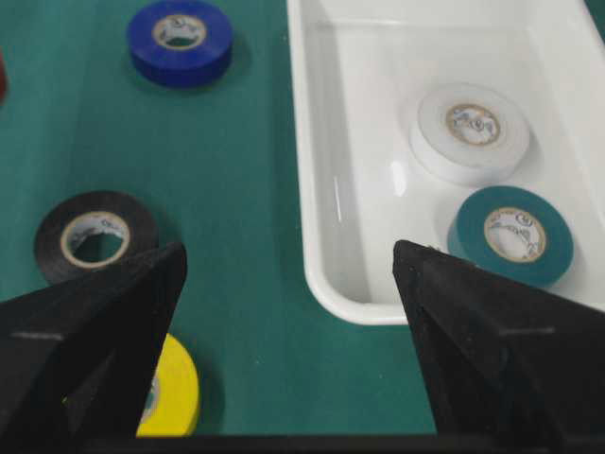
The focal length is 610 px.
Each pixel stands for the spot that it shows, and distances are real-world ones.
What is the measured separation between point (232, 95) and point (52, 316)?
1.157 ft

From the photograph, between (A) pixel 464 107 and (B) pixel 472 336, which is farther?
(A) pixel 464 107

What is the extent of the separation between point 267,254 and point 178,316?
0.210 feet

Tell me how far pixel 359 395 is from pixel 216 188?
15.6cm

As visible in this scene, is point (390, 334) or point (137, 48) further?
point (137, 48)

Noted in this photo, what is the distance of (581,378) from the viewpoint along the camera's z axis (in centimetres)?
7.8

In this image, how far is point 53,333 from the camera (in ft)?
0.298

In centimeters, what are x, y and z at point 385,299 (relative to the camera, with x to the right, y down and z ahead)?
(5.0, 3.6, 35.4)

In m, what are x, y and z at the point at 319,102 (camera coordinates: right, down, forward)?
(0.014, -0.093, 0.425)

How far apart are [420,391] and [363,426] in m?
0.037

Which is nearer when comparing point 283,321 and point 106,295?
point 106,295

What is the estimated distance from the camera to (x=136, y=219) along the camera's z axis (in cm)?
34.8

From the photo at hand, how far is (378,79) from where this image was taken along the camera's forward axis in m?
0.450

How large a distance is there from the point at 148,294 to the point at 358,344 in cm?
22.5

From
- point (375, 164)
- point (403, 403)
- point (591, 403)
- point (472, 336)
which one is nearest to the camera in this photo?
point (591, 403)

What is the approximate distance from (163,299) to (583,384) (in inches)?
3.54

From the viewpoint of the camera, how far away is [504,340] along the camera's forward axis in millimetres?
87

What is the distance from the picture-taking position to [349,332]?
13.48 inches

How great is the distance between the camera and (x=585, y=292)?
14.45 inches

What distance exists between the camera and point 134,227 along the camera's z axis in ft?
1.132

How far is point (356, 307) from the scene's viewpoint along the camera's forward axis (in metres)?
0.308

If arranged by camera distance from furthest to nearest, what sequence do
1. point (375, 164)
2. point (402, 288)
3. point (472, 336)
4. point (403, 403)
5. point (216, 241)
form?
point (375, 164)
point (216, 241)
point (403, 403)
point (402, 288)
point (472, 336)

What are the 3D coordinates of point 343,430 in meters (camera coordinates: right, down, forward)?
(0.023, 0.099, 0.313)
